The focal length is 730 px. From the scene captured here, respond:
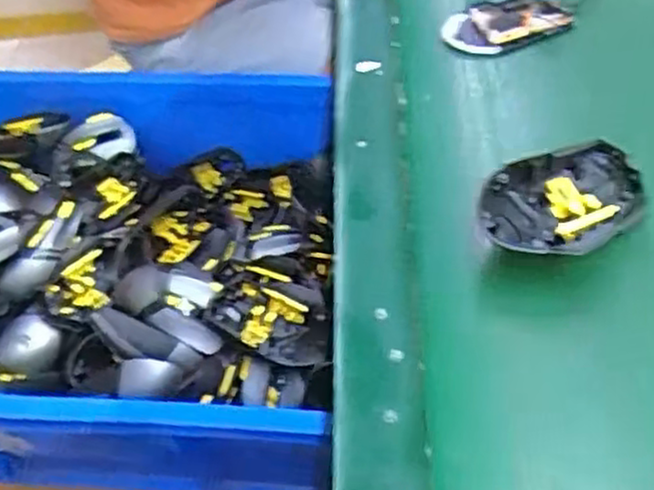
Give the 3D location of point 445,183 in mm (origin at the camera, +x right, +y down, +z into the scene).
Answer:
(86, -45, 519)

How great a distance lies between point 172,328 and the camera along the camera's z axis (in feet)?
2.22

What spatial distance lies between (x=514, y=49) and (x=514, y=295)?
0.797ft

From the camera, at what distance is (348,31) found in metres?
0.63

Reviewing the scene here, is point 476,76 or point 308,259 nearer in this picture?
point 476,76

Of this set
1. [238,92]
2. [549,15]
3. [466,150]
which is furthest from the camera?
[238,92]

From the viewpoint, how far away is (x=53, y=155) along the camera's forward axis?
2.974 ft

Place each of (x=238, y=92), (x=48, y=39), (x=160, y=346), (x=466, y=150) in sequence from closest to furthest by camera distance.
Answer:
(x=466, y=150), (x=160, y=346), (x=238, y=92), (x=48, y=39)

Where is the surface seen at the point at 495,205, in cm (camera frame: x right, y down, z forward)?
(10.7, -2.5, 45.1)

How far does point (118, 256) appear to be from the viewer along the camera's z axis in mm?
794

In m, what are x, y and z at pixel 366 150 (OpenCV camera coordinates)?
(0.030, -0.071, 0.546)

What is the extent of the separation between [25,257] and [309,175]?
0.32 meters

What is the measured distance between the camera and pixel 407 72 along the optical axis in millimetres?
591

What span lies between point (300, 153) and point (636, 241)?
1.753 ft

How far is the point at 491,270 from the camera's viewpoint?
0.46 meters

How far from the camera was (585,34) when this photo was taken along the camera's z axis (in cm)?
59.8

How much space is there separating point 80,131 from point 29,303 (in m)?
0.26

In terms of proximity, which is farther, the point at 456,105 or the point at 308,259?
the point at 308,259

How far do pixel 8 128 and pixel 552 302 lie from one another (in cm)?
74.6

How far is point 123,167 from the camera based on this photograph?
0.88 metres

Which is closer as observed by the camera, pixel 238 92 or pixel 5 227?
pixel 5 227

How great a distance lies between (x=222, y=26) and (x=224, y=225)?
1.024 feet

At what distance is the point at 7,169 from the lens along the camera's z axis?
92.0 centimetres
